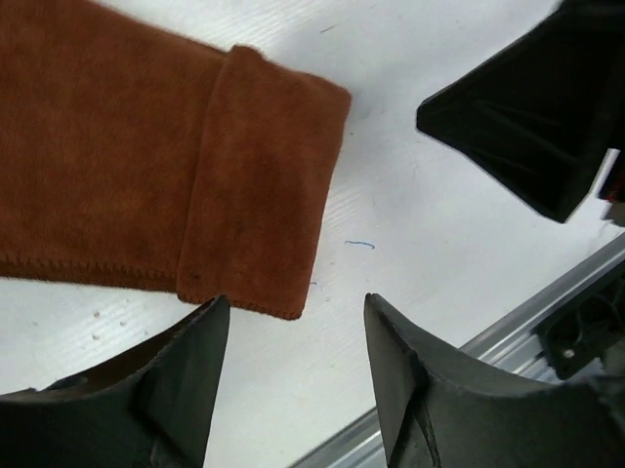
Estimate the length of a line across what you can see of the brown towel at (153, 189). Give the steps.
Real size ≈ 14.4 cm
Edge pixels: (138, 287), (177, 36)
Size in the image = √((177 − 138)² + (287 − 36)²) = 254 px
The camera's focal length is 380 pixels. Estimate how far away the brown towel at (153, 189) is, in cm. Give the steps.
Distance = focal length × real size ÷ size in the image = 380 × 14.4 ÷ 254 = 21.5 cm
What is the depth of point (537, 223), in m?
0.325
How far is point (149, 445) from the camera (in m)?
0.075
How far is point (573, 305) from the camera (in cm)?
34.7
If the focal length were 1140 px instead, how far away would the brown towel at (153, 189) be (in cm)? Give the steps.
Distance = focal length × real size ÷ size in the image = 1140 × 14.4 ÷ 254 = 64.6 cm
